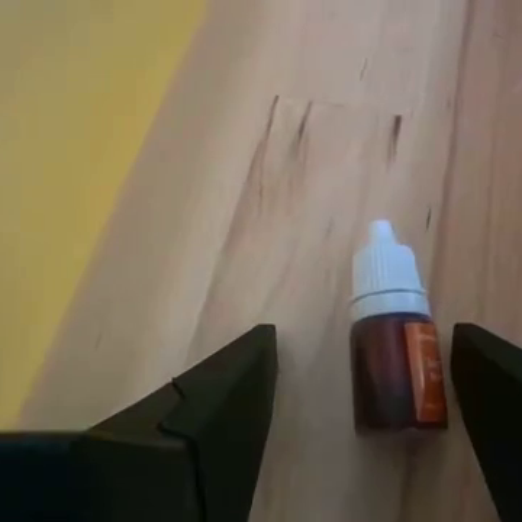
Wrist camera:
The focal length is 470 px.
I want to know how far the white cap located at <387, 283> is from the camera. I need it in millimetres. 111 millimetres
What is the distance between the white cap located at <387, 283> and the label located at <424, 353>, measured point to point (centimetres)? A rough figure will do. 2 centimetres
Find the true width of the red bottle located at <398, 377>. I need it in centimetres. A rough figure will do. 2 centimetres
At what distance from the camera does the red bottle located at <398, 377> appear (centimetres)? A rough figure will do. 10 centimetres
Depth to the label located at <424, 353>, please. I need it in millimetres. 99 millimetres
